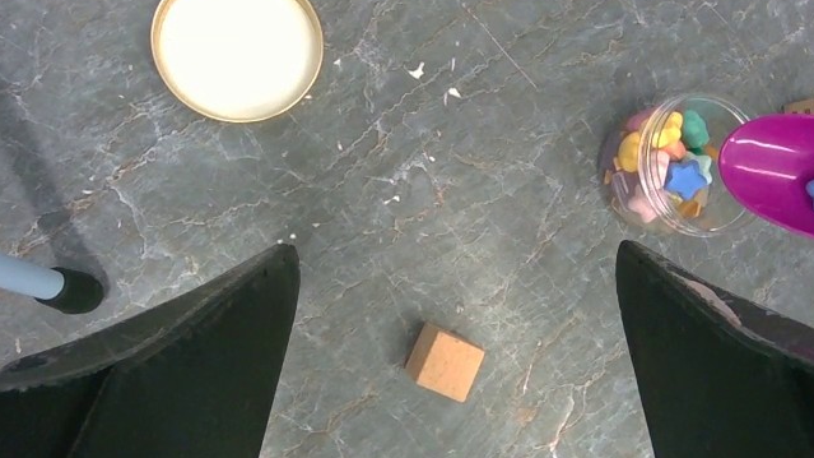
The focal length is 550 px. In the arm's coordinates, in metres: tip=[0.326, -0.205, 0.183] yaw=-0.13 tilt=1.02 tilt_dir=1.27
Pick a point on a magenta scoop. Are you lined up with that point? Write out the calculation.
Magenta scoop: at (781, 149)
Spot straight below the gripper: (378, 252)
Offset right in the image ≈ 0.191 m
Offset up in the image ≈ 0.049 m
Image right, in the arm's axes = (cos(yaw), sin(yaw)) = (cos(-0.13), sin(-0.13)) = (0.992, -0.130)
Image up, in the arm's axes = (-sin(yaw), cos(yaw)) = (0.130, 0.992)
Move = offset right * image right + offset up * image up = 0.191 * (0.992, -0.130) + 0.049 * (0.130, 0.992) = (0.196, 0.024) m
Target = tip + move = (0.326, -0.205) + (0.196, 0.024) = (0.522, -0.181) m
Length of the move = sqrt(0.196^2 + 0.024^2) = 0.197 m
Lined up (within 0.02 m)? 0.197 >= 0.02, so no
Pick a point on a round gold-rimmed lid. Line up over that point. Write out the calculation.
Round gold-rimmed lid: at (237, 28)
Spot straight below the gripper: (378, 252)
Offset right in the image ≈ -0.078 m
Offset up in the image ≈ 0.121 m
Image right, in the arm's axes = (cos(yaw), sin(yaw)) = (cos(-0.13), sin(-0.13)) = (0.992, -0.130)
Image up, in the arm's axes = (-sin(yaw), cos(yaw)) = (0.130, 0.992)
Move = offset right * image right + offset up * image up = -0.078 * (0.992, -0.130) + 0.121 * (0.130, 0.992) = (-0.062, 0.130) m
Target = tip + move = (0.326, -0.205) + (-0.062, 0.130) = (0.264, -0.075) m
Length of the move = sqrt((-0.062)^2 + 0.130^2) = 0.144 m
Lined up before the move (within 0.02 m)? 0.144 >= 0.02, so no
